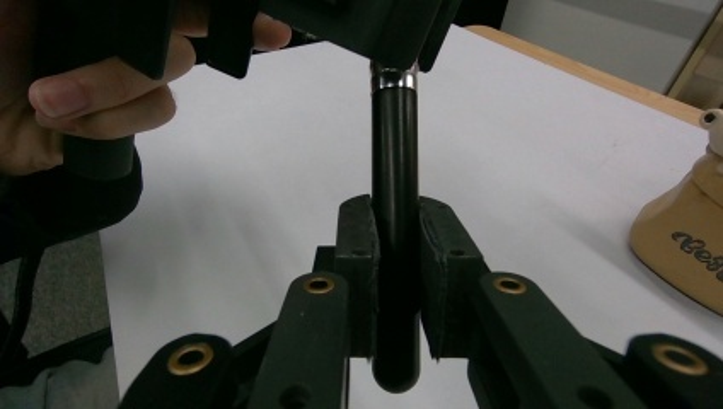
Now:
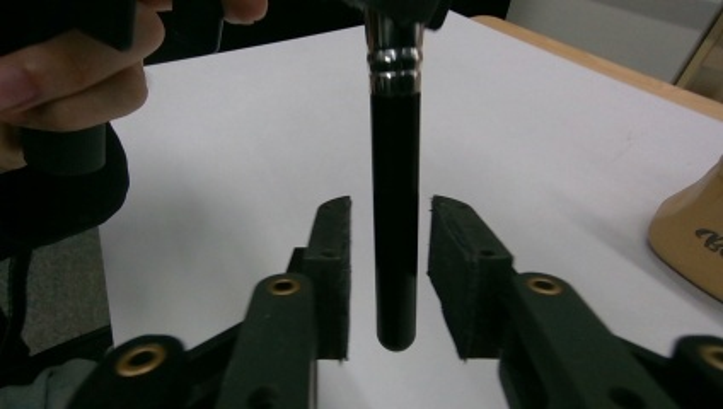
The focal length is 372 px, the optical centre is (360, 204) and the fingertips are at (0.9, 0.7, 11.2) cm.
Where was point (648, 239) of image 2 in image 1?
[630, 242]
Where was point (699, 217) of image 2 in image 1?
[675, 220]
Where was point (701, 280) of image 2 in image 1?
[678, 281]
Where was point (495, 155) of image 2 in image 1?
[488, 160]
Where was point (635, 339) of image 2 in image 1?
[598, 339]
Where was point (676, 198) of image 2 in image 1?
[655, 203]
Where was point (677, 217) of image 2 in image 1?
[656, 220]
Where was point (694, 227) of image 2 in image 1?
[671, 230]
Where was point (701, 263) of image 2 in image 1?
[677, 265]
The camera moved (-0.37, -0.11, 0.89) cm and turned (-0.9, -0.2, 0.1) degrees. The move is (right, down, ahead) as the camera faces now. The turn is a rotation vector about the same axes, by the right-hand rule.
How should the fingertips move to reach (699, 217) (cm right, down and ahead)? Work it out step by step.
In image 1: (675, 220)
Lens distortion: small
Corrected for the turn = (675, 220) rotated by (0.9, 0.2, -0.1) degrees = (677, 214)
Shift in x = 677 - 699 = -22 px
Pixels from centre = 677 - 360 = 317 px
Depth = (focal length · move right - pixels from centre · move ahead) / shift = (372 · (-0.37) - 317 · 0.89) / (-22) = (-137.64 - 282.13) / (-22) = -419.77 / (-22) = 19.1 cm
Right of the camera ≈ 17.6 cm
Down from the camera ≈ 0.7 cm
Offset = (right, down, depth) - fingertips = (17.6, 0.7, 19.1) - (0.9, 0.7, 11.2) = (16.7, 0.0, 7.9) cm
Between the fingers? no
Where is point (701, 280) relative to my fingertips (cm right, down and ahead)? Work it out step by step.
In image 1: (678, 281)
Lens distortion: small
Corrected for the turn = (678, 281) rotated by (0.9, 0.2, -0.1) degrees = (679, 275)
Shift in x = 679 - 701 = -22 px
Pixels from centre = 679 - 360 = 319 px
Depth = (focal length · move right - pixels from centre · move ahead) / shift = (372 · (-0.37) - 319 · 0.89) / (-22) = (-137.64 - 283.91) / (-22) = -421.55 / (-22) = 19.2 cm
Right of the camera ≈ 17.8 cm
Down from the camera ≈ 4.0 cm
Offset = (right, down, depth) - fingertips = (17.8, 4.0, 19.2) - (0.9, 0.7, 11.2) = (16.9, 3.3, 8.0) cm
Between the fingers? no
